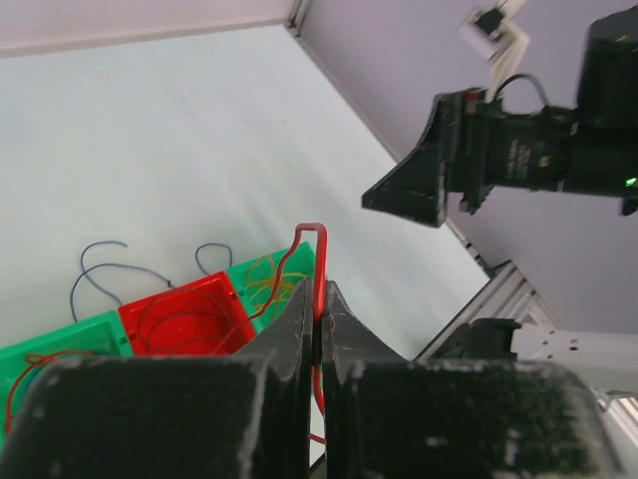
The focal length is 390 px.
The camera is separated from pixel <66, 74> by 587 mm.
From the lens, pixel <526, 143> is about 284 mm away.
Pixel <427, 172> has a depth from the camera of 307 mm.
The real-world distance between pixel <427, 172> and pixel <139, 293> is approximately 381 mm.
